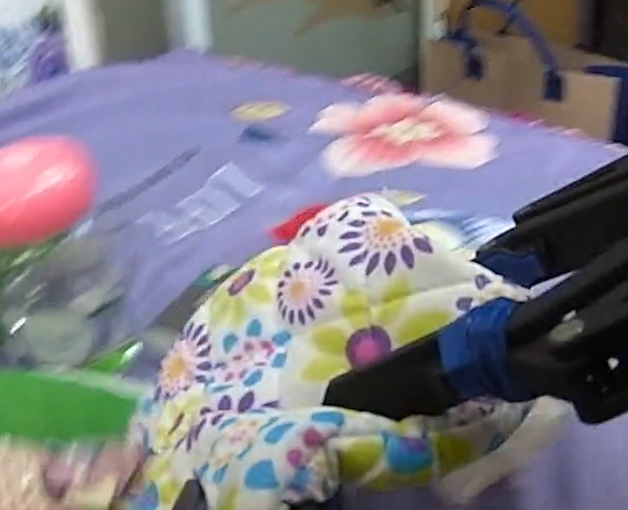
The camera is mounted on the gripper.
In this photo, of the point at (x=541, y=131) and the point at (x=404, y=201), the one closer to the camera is the point at (x=404, y=201).
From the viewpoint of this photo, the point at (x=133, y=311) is 39 cm away.
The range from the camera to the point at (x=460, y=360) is 13 cm.
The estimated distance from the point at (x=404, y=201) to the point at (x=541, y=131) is 19 cm.
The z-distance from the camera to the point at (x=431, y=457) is 14 cm.
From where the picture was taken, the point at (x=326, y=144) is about 58 cm away.
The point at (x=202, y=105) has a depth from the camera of 65 cm.
